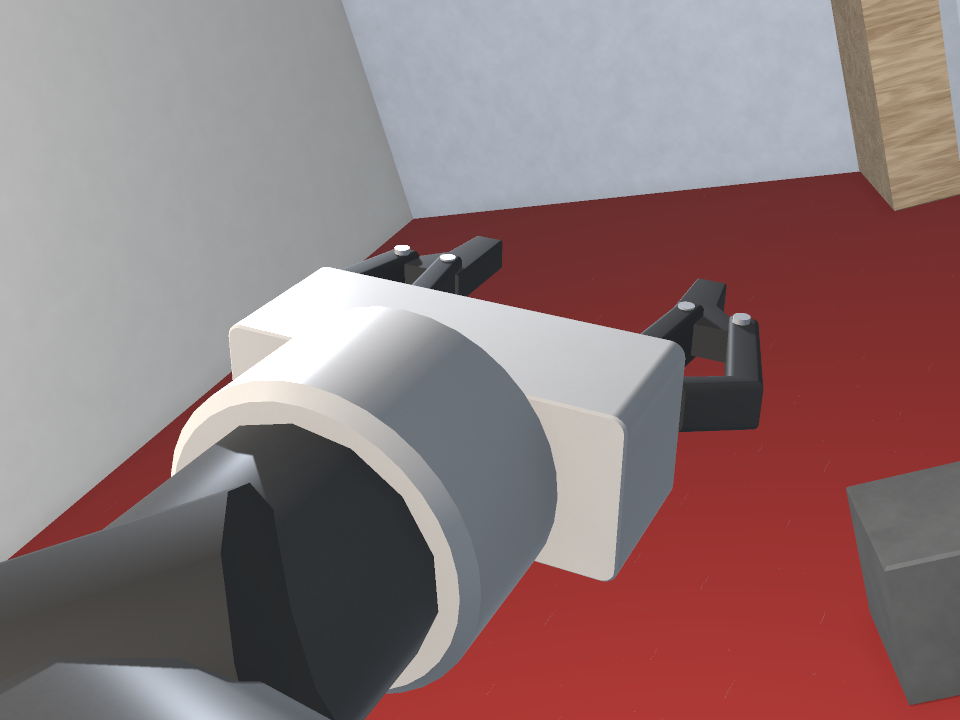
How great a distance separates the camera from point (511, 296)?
10.212 feet

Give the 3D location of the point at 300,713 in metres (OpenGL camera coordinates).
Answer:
(-0.021, -0.041, -0.144)

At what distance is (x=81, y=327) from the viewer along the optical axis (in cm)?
279.4

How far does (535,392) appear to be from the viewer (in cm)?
26.2

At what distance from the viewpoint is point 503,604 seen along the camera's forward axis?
1.975 metres

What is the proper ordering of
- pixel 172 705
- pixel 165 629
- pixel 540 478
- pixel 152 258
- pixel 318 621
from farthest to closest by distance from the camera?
pixel 152 258
pixel 540 478
pixel 318 621
pixel 165 629
pixel 172 705

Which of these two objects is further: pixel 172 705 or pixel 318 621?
pixel 318 621

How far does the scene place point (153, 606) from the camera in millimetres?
165

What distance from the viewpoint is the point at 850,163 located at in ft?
10.479

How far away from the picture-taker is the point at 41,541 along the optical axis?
264.2cm

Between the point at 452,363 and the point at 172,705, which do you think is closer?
the point at 172,705

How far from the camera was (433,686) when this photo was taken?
1.843 meters

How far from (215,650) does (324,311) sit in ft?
0.477

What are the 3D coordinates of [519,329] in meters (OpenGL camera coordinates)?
(0.009, 0.007, -0.289)

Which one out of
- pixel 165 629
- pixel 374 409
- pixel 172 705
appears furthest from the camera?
pixel 374 409

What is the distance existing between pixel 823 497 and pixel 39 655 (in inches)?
75.86

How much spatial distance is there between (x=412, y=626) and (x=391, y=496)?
24 mm

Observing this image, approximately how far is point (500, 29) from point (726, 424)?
3285 mm

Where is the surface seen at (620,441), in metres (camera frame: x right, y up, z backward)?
(0.029, -0.017, -0.255)

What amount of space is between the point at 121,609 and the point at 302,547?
48 mm

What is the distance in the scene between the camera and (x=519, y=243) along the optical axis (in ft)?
11.286

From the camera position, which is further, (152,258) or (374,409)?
(152,258)

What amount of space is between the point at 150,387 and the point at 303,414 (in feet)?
9.295
